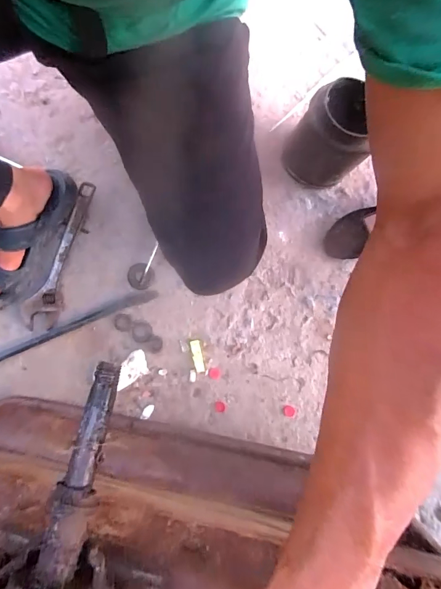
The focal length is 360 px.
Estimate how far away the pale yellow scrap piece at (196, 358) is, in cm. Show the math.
Endpoints: (193, 339), (201, 373)
Actual size ≈ 6.3 cm
Apparent size = √((201 − 193)² + (373 − 339)²) = 35 px
Distance = focal length × actual size / apparent size = 360 × 6.3 / 35 = 64.8 cm
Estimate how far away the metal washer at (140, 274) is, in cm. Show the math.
Endpoints: (126, 276), (154, 276)
Actual size ≈ 5.3 cm
Apparent size = 154 − 126 = 28 px
Distance = focal length × actual size / apparent size = 360 × 5.3 / 28 = 68.1 cm
